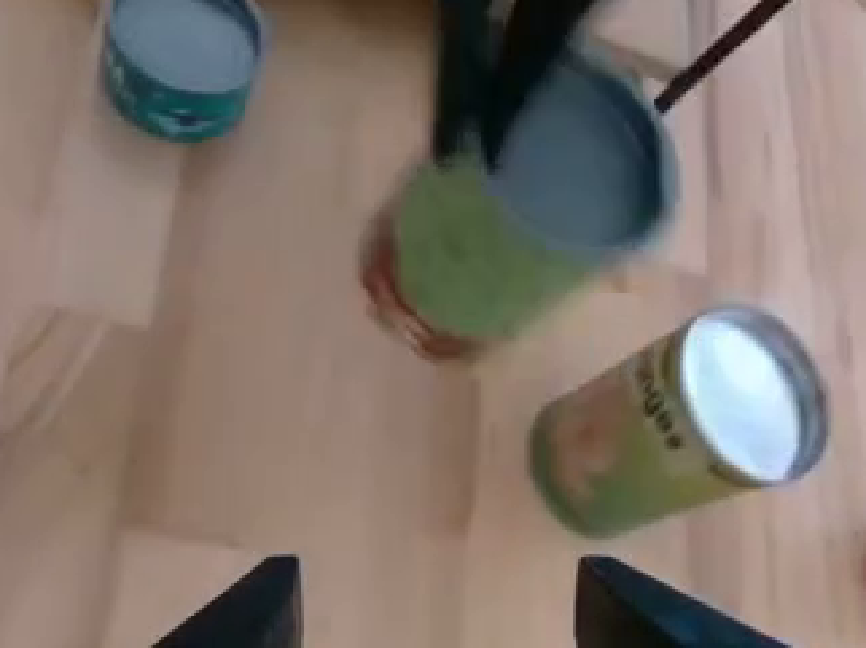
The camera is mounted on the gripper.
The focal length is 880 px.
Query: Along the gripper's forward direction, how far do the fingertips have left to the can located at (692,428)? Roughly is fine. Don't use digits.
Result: seven inches
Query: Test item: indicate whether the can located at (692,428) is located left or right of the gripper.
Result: right
